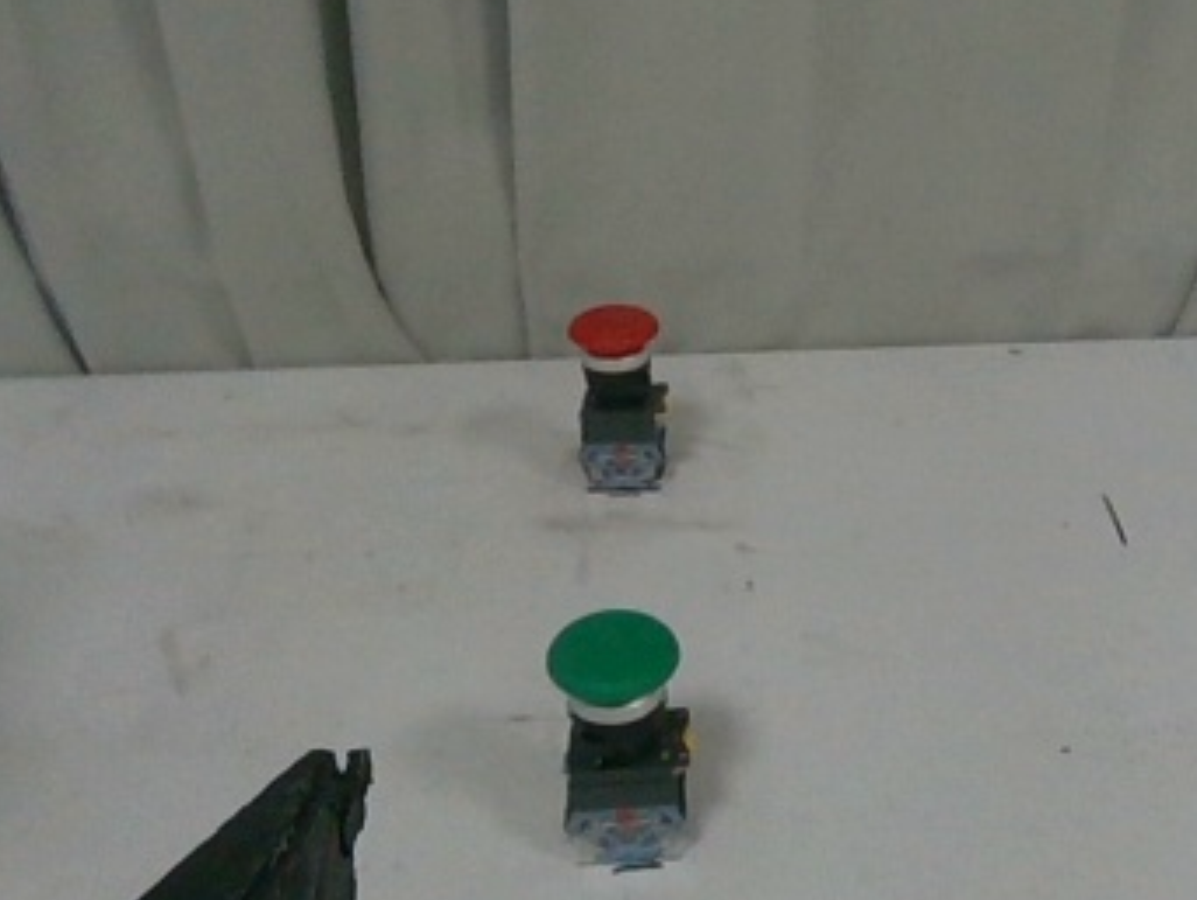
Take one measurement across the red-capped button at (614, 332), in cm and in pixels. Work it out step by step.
Physical span: about 3.6 cm
Edges: (568, 332), (656, 332)
Span in the image = 656 - 568 = 88 px
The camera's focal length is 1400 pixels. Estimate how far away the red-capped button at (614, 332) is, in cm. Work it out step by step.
Depth = focal length * physical span / span in the image = 1400 * 3.6 / 88 = 57.3 cm
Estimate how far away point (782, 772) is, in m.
0.465
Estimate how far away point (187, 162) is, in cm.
63.9
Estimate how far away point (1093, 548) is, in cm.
57.2
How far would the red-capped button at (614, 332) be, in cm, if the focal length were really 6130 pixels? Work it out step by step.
Depth = focal length * physical span / span in the image = 6130 * 3.6 / 88 = 250.8 cm
